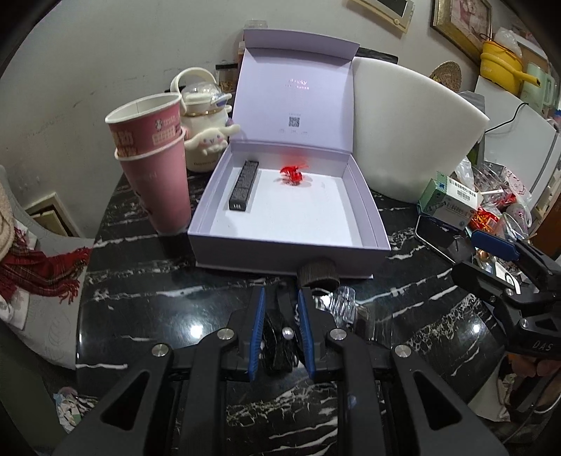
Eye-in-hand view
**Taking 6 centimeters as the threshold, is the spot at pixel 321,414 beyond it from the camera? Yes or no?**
yes

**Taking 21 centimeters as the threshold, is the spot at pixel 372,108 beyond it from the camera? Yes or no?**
yes

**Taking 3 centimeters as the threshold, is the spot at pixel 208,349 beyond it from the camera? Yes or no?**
yes

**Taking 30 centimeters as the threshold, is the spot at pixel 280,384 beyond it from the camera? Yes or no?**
no

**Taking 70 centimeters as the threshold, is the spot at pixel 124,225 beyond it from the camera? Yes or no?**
no

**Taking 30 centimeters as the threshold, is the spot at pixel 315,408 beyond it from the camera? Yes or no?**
no

